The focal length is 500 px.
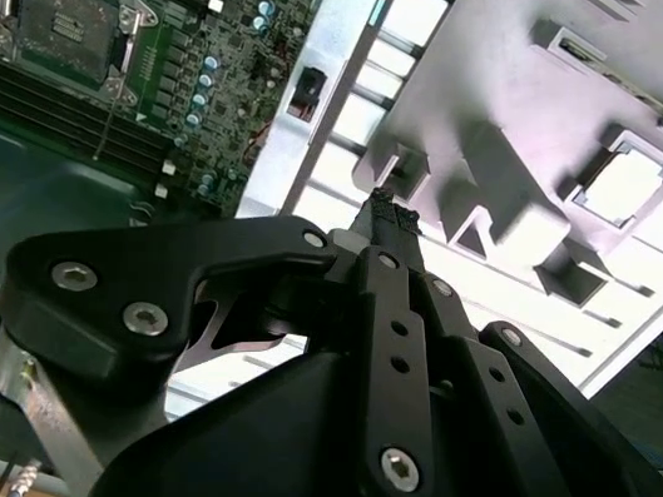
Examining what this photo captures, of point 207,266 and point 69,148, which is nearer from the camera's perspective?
point 207,266

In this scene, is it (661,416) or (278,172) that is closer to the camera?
(278,172)

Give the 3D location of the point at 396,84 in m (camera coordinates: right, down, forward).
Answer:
(0.046, -0.114, 0.348)

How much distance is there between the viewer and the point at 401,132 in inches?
14.18

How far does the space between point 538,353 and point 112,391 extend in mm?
92

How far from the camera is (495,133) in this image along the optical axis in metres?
0.341

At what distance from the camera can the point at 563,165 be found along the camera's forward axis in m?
0.363

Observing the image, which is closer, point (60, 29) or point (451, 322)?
point (451, 322)

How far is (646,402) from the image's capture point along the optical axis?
1.587m

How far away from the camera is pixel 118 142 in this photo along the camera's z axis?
0.360m

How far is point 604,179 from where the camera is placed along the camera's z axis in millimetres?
350

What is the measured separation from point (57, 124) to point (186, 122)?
0.306 ft

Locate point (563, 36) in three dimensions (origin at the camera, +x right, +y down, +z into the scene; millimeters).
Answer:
(140, -128, 297)

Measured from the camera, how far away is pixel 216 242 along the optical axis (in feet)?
0.321

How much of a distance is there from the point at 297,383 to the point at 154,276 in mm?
29

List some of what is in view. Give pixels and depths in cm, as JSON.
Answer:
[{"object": "cpu", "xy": [626, 187], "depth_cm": 35.1}, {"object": "open motherboard socket", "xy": [65, 18], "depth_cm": 32.0}]

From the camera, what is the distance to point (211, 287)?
9.3 cm

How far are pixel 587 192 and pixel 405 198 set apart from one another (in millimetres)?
136
